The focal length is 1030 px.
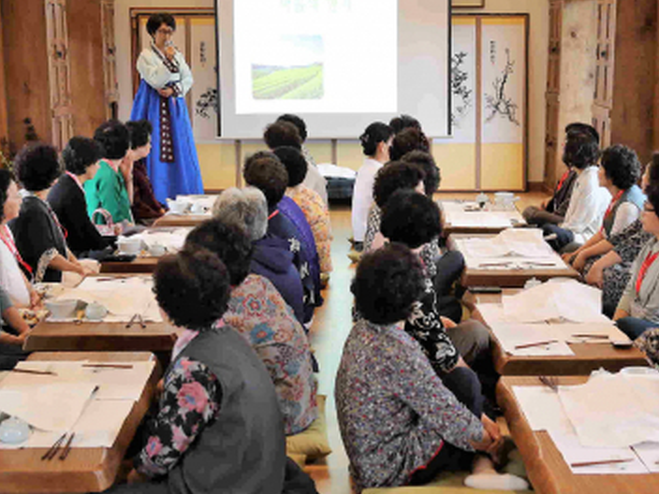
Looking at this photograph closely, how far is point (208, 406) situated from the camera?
268 cm

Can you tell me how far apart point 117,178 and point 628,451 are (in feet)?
12.8

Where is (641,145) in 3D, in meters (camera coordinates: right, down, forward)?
(2.43, -0.79, 7.94)

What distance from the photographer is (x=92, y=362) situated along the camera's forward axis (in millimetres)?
3065

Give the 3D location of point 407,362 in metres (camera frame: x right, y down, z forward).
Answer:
(0.21, 0.32, 2.84)

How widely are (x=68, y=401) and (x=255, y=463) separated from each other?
52 centimetres

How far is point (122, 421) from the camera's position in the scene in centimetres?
265

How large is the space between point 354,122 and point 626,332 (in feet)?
19.8

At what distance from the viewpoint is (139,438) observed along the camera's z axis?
326cm

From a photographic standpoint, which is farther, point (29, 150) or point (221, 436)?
point (29, 150)

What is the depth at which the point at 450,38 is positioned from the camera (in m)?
9.17

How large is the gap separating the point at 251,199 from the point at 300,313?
68 centimetres

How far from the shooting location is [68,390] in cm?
280

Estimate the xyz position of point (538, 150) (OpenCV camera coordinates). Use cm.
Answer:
(202, -93, 989)

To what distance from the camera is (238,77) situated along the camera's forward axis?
9336mm

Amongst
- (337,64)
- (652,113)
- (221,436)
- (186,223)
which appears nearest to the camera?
(221,436)

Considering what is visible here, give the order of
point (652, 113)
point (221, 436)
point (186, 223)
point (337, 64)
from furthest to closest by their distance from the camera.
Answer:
1. point (337, 64)
2. point (652, 113)
3. point (186, 223)
4. point (221, 436)

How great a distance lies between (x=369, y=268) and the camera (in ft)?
9.30

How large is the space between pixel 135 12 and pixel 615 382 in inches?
312

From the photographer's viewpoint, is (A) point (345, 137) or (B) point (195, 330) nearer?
(B) point (195, 330)

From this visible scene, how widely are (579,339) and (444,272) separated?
1392 mm

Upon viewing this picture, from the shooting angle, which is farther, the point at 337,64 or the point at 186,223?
the point at 337,64

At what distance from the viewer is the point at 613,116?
7.90 meters
